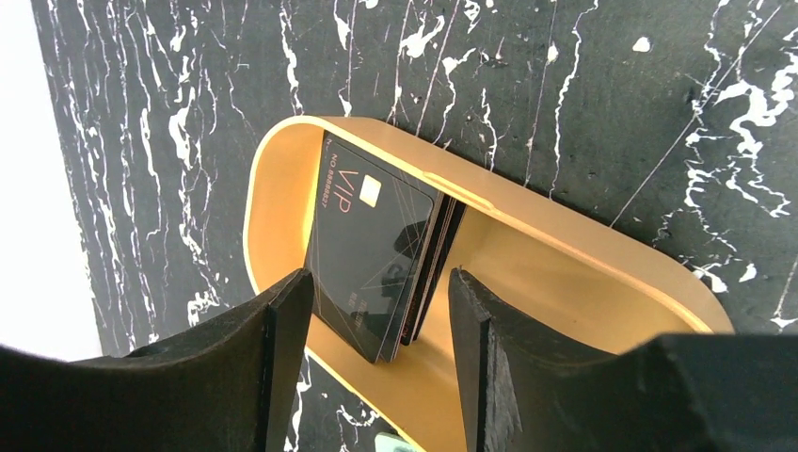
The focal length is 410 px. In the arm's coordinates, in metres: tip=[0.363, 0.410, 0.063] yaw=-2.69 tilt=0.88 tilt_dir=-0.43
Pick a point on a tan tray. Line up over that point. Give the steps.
Tan tray: at (605, 289)
Spot straight below the gripper: (404, 267)
Offset right in the picture ≈ 0.068 m
Offset up in the picture ≈ -0.001 m
Picture right, in the arm's axes = (cos(yaw), sin(yaw)) = (cos(-2.69), sin(-2.69)) = (-0.900, -0.436)
Picture up, in the arm's axes = (-sin(yaw), cos(yaw)) = (0.436, -0.900)
Move = offset right · picture right + offset up · picture up = 0.068 · (-0.900, -0.436) + (-0.001) · (0.436, -0.900) = (-0.062, -0.029) m
New position = tip + move = (0.363, 0.410) + (-0.062, -0.029) = (0.301, 0.381) m
Length of the move = √((-0.062)² + (-0.029)²) = 0.068 m
Already lined up (within 0.02 m)? 0.068 ≥ 0.02, so no
